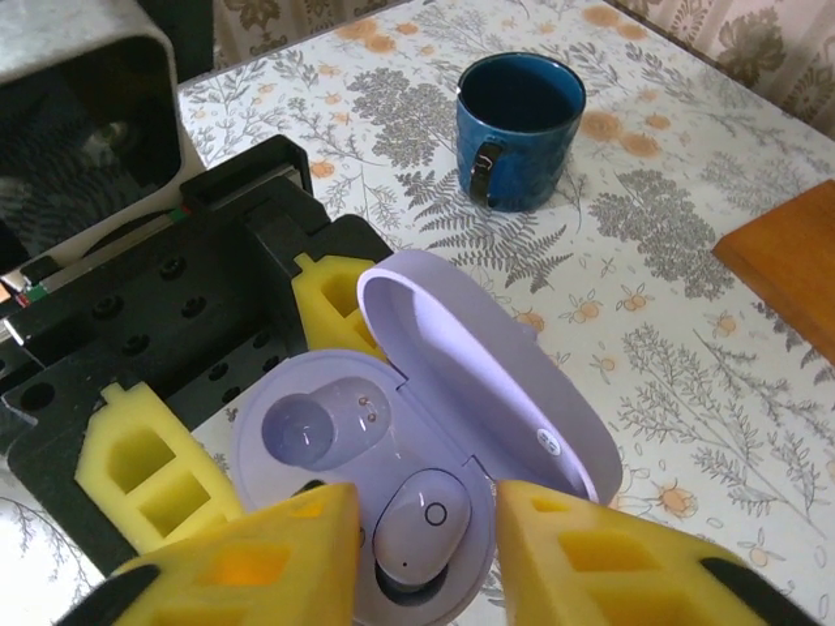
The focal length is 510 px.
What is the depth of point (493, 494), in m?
0.10
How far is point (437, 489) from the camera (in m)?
0.10
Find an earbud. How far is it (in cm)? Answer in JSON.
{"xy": [422, 527], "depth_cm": 9.5}
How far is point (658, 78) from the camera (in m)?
0.49
